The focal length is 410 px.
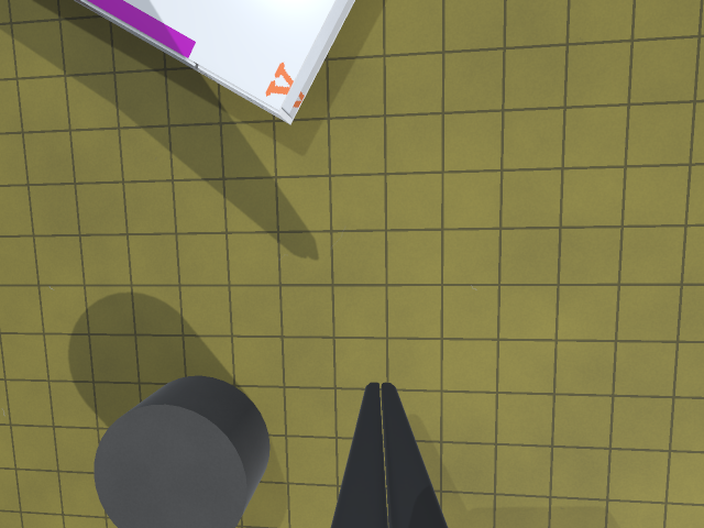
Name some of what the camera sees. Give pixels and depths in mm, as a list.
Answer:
- cylinder (183, 458): 141 mm

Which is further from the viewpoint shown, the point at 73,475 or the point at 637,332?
the point at 73,475

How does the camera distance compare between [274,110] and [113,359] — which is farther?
[113,359]

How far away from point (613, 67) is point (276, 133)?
0.118 meters

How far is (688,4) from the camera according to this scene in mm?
132

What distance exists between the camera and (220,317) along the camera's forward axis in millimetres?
161

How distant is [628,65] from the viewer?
0.445 feet

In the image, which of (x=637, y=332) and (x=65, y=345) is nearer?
(x=637, y=332)

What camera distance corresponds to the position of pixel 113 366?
0.169m

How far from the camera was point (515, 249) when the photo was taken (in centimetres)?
14.6

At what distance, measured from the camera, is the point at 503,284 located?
148mm

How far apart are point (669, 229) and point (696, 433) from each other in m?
0.075

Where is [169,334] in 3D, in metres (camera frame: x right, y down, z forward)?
(-0.074, 0.029, 0.164)

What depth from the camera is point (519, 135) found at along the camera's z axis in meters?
0.142

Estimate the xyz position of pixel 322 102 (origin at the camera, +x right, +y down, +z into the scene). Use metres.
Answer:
(-0.011, -0.059, 0.148)

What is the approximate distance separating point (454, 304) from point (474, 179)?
0.046 m

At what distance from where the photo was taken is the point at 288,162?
151mm

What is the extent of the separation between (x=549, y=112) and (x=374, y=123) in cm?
6.0
